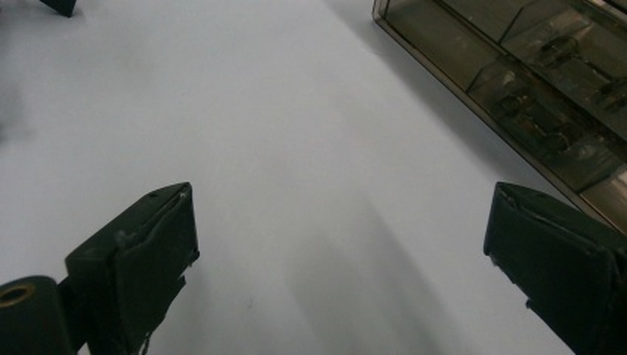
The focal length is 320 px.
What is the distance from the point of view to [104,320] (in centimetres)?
5.9

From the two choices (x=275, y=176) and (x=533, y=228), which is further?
(x=275, y=176)

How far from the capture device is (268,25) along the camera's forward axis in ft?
0.678

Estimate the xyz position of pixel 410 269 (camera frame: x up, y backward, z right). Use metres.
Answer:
(-0.040, -0.138, 0.042)

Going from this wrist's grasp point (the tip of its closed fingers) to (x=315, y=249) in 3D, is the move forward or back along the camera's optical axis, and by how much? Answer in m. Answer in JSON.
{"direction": "forward", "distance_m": 0.029}

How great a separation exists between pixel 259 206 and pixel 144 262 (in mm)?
84

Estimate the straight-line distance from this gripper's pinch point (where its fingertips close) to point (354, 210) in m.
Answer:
0.040

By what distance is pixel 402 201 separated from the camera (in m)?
0.152

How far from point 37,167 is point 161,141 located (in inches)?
2.40

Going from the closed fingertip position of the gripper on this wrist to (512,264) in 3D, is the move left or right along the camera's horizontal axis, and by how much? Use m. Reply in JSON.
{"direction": "right", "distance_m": 0.042}

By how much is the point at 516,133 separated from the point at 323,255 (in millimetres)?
114

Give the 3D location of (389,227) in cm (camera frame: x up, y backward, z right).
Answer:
(-2.3, -14.6, 3.5)

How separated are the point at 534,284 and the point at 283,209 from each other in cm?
10.0

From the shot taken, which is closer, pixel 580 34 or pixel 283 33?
pixel 580 34

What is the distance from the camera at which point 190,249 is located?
0.086 meters

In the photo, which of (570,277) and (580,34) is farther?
(580,34)

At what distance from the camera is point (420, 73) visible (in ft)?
0.622

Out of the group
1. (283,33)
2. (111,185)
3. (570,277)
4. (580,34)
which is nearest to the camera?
(570,277)

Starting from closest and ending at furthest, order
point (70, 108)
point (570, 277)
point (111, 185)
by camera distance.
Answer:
point (570, 277) → point (111, 185) → point (70, 108)

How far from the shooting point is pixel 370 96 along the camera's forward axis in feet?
0.594

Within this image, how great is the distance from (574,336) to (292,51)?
0.183m

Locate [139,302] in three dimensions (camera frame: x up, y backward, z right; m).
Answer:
(-0.025, -0.065, -0.035)

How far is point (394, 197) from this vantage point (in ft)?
0.502

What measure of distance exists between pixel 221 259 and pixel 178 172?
50 mm

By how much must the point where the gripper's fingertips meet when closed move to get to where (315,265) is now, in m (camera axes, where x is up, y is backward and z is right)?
(-0.031, -0.026, -0.008)

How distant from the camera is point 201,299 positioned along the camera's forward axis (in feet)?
0.431

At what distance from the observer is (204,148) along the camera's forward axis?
16.4 cm
